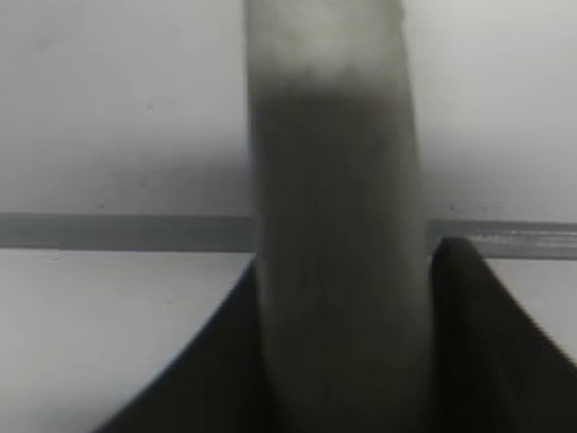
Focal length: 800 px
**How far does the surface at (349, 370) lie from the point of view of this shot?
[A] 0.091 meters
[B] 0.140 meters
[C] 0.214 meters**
[A] 0.091 meters

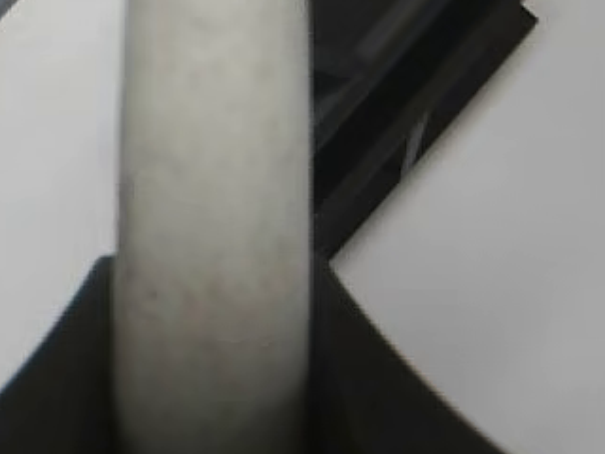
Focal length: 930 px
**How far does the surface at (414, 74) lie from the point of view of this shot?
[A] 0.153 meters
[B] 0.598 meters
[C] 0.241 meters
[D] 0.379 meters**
[C] 0.241 meters

